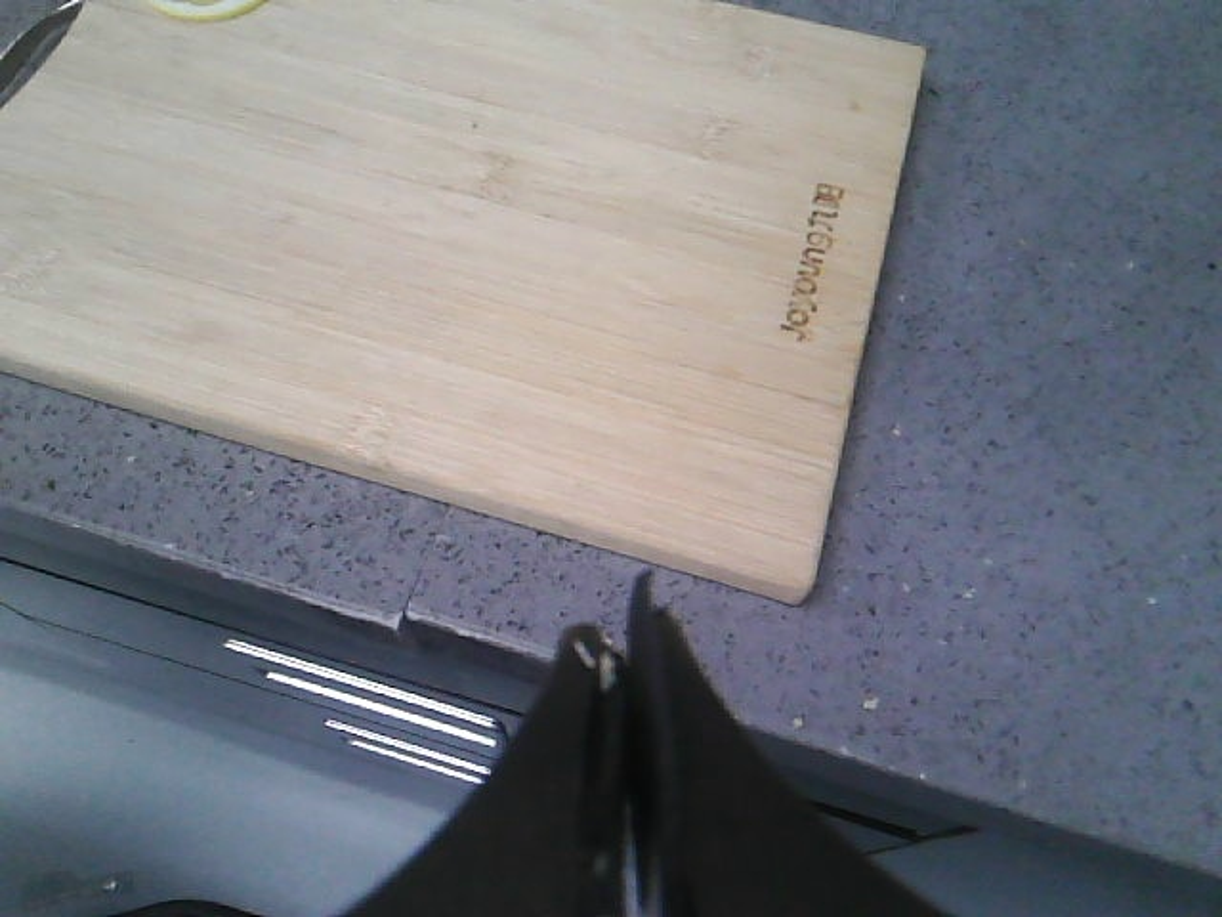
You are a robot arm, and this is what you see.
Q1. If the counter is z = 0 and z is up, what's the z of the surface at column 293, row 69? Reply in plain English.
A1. It's 17 millimetres up.

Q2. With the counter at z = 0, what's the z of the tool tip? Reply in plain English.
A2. The tips are 163 millimetres up.

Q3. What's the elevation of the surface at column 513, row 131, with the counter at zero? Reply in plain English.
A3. It's 17 millimetres up.

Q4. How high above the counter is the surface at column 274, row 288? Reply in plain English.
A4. It's 16 millimetres up.

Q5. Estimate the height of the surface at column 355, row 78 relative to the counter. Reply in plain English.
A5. It's 17 millimetres up.

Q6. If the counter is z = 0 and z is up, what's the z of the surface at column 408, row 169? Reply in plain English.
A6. It's 17 millimetres up.

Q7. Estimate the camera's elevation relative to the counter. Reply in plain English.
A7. It's 281 millimetres up.

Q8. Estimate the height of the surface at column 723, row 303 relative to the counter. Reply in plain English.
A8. It's 18 millimetres up.

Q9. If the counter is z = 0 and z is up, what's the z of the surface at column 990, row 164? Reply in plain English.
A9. Its height is 0 millimetres.

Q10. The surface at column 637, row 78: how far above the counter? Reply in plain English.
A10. Its height is 18 millimetres.

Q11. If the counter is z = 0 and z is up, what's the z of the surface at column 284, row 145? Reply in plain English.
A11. Its height is 17 millimetres.

